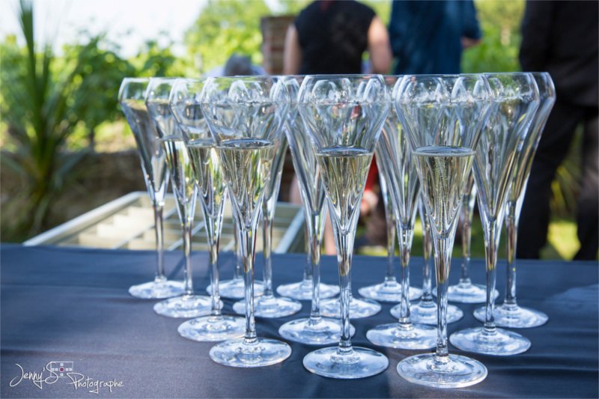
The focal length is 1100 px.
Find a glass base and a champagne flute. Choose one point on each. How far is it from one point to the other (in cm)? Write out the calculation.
Glass base: at (442, 370), depth ≈ 81.2 cm
Champagne flute: at (442, 189), depth ≈ 78.7 cm
Difference across the image ≈ 13.4 cm
Depth difference = 81.2 - 78.7 = 2.5 cm
Total distance = sqrt(difference across the image^2 + depth difference^2) = sqrt(13.4^2 + 2.5^2) = 13.6 cm
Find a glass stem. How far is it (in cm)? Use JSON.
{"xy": [345, 286], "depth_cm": 83.3}
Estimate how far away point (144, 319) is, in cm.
95.7
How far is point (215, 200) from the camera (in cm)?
91.9
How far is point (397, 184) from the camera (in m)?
0.92
